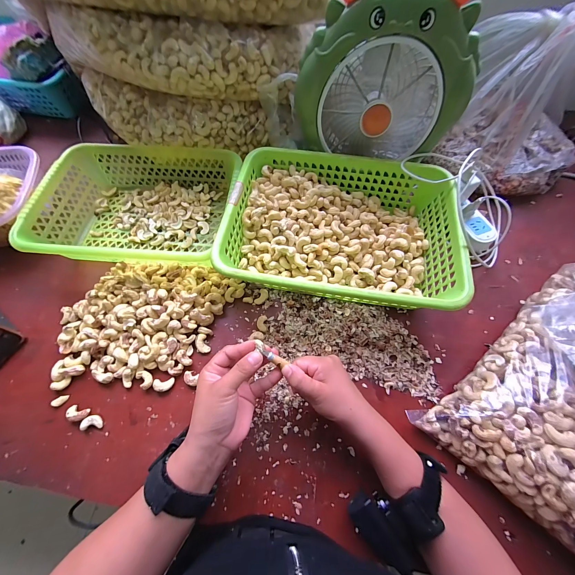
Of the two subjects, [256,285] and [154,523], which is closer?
[154,523]

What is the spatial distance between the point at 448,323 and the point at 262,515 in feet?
1.217

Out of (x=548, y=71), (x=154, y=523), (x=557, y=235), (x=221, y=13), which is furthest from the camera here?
(x=557, y=235)

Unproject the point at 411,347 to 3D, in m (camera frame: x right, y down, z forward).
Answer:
(0.189, 0.091, 0.366)

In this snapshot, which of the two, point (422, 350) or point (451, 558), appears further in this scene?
point (422, 350)

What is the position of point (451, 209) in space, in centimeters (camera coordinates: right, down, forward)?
(25.2, -12.0, 37.0)

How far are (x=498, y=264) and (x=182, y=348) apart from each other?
557 mm

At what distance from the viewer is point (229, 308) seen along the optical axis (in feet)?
1.310

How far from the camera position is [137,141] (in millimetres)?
463

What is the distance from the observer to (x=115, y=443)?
0.315 meters

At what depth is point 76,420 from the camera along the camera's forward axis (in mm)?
321

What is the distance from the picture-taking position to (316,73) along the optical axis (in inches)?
14.21

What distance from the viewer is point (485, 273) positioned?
1.400 feet

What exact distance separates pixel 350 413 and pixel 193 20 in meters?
0.573

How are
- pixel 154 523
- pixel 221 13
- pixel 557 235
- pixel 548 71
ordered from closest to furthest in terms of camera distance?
pixel 154 523 < pixel 221 13 < pixel 548 71 < pixel 557 235

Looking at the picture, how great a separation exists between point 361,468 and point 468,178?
0.469m

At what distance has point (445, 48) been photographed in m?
0.317

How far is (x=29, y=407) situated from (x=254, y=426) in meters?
0.311

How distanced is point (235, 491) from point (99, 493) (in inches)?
6.59

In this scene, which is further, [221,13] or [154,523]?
[221,13]

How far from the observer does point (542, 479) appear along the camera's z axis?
24.5 centimetres

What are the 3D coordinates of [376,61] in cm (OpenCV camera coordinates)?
(15.8, -40.2, 43.0)

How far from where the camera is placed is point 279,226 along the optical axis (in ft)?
1.268
